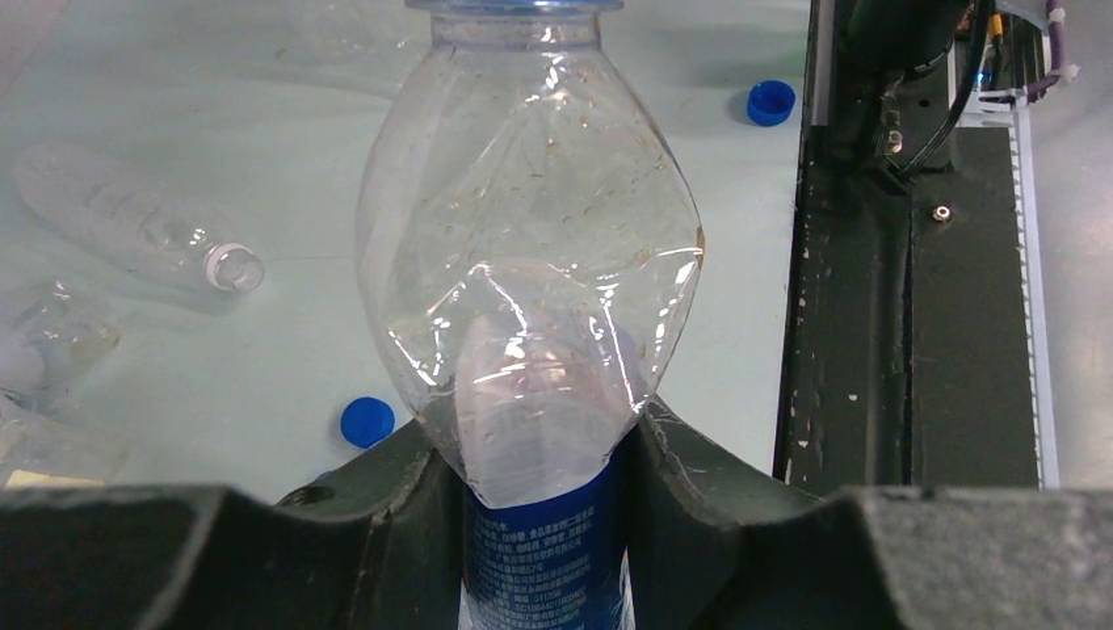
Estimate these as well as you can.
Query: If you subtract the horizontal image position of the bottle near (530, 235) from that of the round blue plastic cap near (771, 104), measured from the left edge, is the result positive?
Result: yes
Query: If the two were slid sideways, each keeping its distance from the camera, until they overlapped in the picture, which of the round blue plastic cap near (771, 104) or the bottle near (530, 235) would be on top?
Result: the bottle
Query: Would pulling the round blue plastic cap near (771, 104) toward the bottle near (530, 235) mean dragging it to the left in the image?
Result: yes
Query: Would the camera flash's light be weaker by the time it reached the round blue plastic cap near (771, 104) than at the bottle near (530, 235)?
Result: yes
